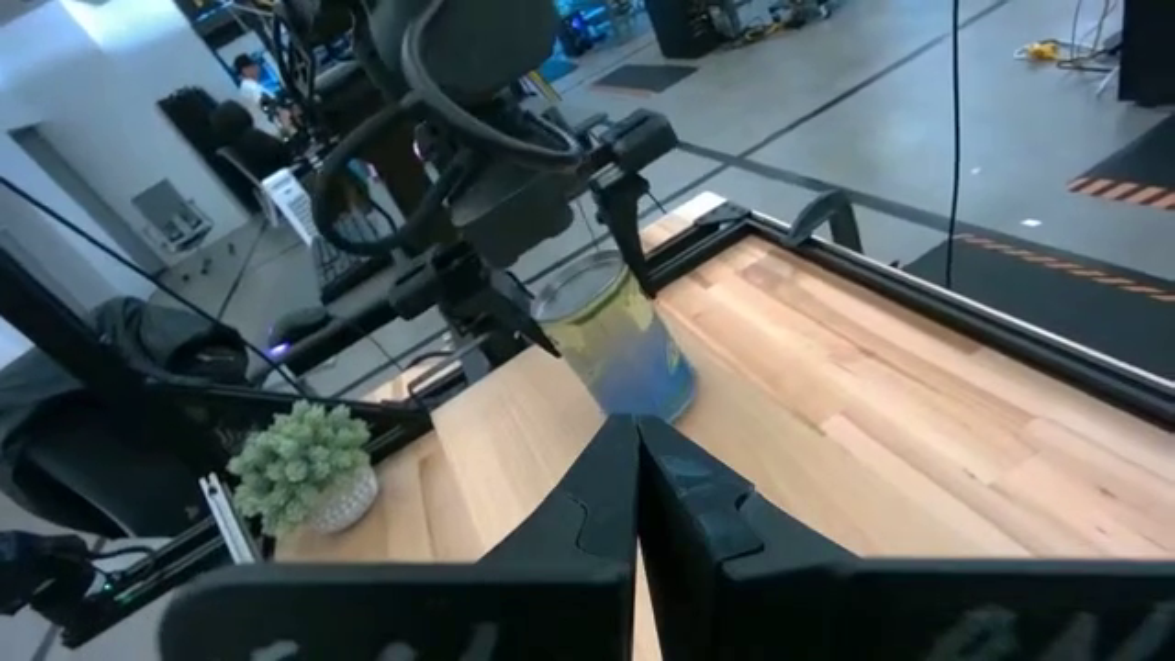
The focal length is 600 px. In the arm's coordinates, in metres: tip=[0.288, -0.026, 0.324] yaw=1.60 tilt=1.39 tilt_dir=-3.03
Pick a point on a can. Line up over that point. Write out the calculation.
Can: pixel (593, 311)
Where the gripper would land: below the picture
Offset right in the picture ≈ -0.045 m
Offset up in the picture ≈ 0.212 m
Picture right, in the arm's axes = (cos(yaw), sin(yaw)) = (cos(1.60), sin(1.60)) = (-0.029, 1.000)
Picture up, in the arm's axes = (-sin(yaw), cos(yaw)) = (-1.000, -0.029)
Move = offset right × picture right + offset up × picture up = -0.045 × (-0.029, 1.000) + 0.212 × (-1.000, -0.029) = (-0.211, -0.051) m
Target = tip + move = (0.288, -0.026) + (-0.211, -0.051) = (0.077, -0.077) m
Length of the move = √((-0.211)² + (-0.051)²) = 0.217 m
Lined up already (within 0.02 m)? 0.217 ≥ 0.02, so no
